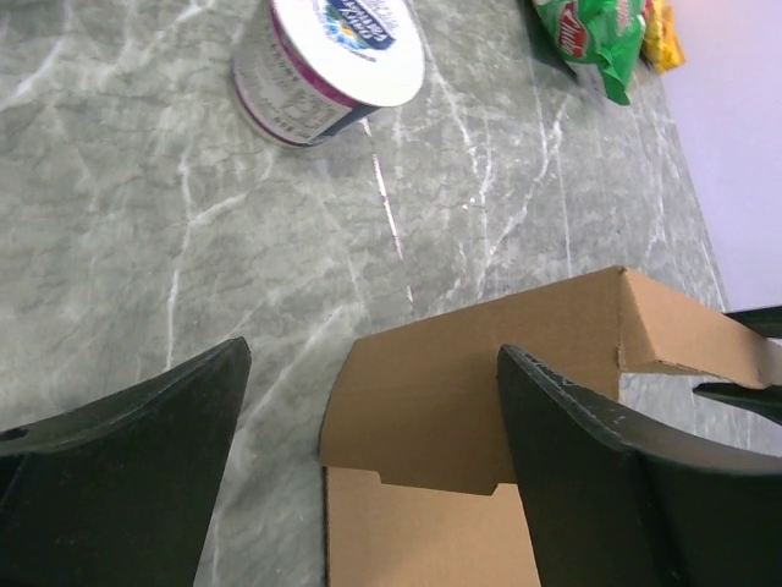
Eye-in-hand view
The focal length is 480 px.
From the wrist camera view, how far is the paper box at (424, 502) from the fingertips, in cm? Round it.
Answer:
approx. 12 centimetres
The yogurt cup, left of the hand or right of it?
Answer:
left
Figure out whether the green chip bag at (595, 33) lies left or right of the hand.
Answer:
right
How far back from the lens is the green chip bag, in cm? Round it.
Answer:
approx. 36 centimetres
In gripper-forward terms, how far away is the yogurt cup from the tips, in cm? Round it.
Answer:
approx. 9 centimetres
